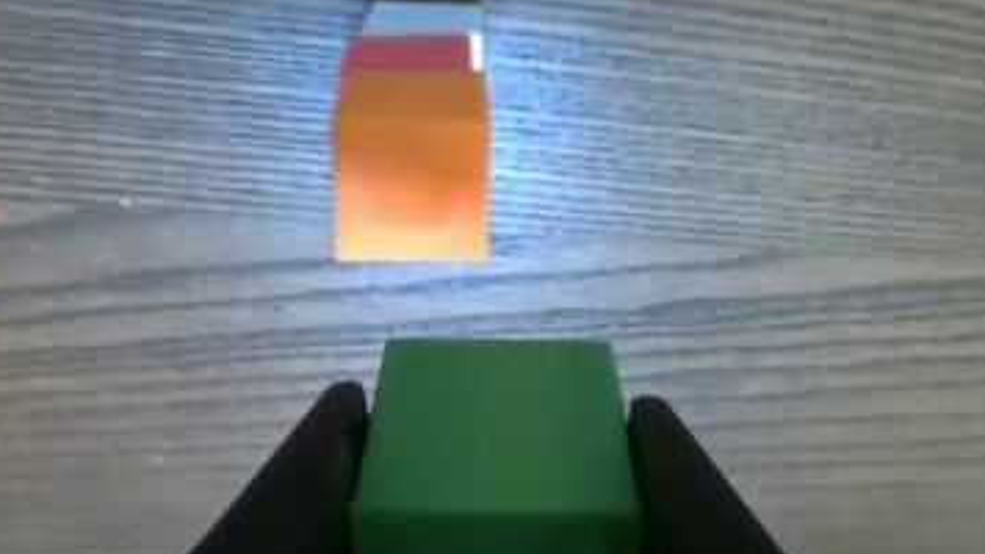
Operator: If the two were slid sideways, each keeping its distance from the camera, until they overlapped in the picture, which of the green cube seen at (496, 463) or the pale cube seen at (427, 20) would be partly hidden?
Robot: The pale cube
Operator: Suppose both were swapped for identical balls at the same spots. Which ball would appear larger, the green cube seen at (496, 463) or the orange cube seen at (413, 181)?
Robot: The green cube
